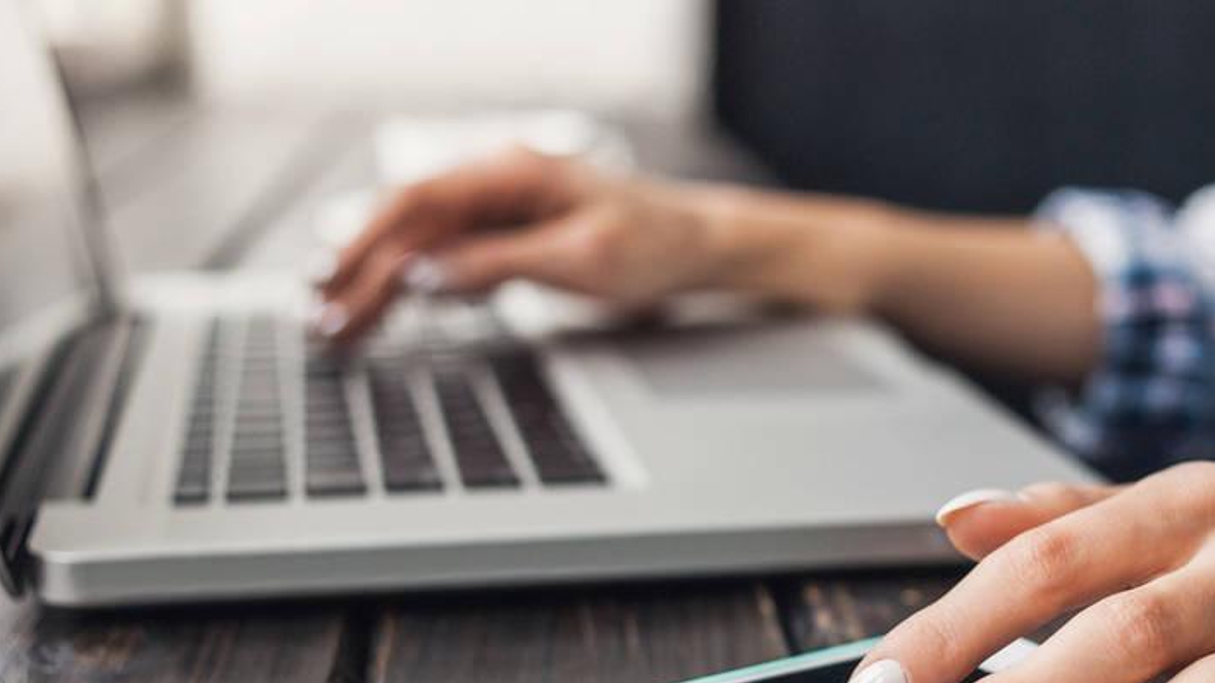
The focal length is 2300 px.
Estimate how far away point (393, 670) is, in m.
0.459
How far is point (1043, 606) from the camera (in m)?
0.420
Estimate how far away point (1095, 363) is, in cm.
77.3
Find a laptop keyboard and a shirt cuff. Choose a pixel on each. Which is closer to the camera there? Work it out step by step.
Laptop keyboard: pixel (370, 420), depth: about 57.0 cm
Shirt cuff: pixel (1131, 329), depth: about 75.8 cm
Comparison: 57.0 < 75.8
Closer to the camera: laptop keyboard
